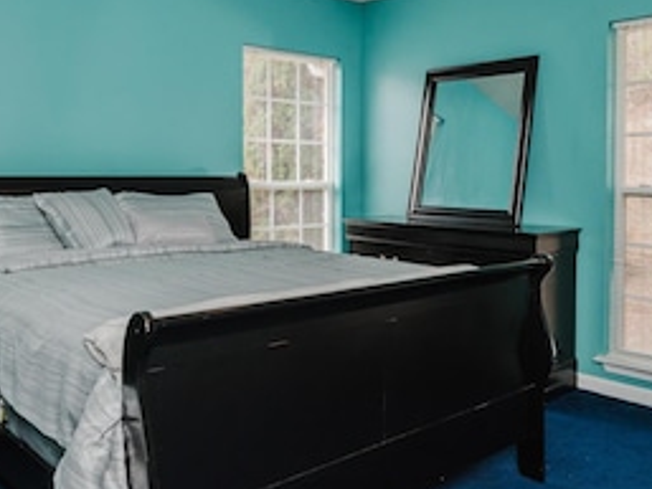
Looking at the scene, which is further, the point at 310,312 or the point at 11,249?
the point at 11,249

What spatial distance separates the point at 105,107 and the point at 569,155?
2.63 meters

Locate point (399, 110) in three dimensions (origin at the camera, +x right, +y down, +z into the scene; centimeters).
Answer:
(55, -97, 492)

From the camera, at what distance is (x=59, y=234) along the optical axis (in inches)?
140

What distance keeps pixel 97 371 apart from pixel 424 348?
1.04 m

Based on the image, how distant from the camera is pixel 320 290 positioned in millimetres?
2106

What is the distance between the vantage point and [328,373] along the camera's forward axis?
213 centimetres

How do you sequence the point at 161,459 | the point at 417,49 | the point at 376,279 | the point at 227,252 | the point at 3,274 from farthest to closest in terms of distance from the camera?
the point at 417,49, the point at 227,252, the point at 3,274, the point at 376,279, the point at 161,459

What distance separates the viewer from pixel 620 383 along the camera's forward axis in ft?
12.1

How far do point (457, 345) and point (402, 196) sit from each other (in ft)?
8.43

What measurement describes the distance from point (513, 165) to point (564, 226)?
511 mm

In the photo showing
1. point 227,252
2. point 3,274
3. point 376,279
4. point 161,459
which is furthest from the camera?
point 227,252

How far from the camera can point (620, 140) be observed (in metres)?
3.66

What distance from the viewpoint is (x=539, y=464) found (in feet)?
9.08

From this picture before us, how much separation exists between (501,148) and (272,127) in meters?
1.58

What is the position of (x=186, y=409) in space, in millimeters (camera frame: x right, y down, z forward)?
(-330, 404, 1848)

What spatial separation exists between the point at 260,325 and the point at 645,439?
2.12 meters

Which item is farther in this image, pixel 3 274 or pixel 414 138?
pixel 414 138

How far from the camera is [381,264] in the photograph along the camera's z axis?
124 inches

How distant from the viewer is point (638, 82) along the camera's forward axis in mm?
3566

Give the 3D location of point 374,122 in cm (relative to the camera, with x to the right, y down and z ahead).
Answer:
(38, -91, 514)

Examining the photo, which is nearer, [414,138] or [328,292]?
[328,292]

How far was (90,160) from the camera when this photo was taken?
13.3ft
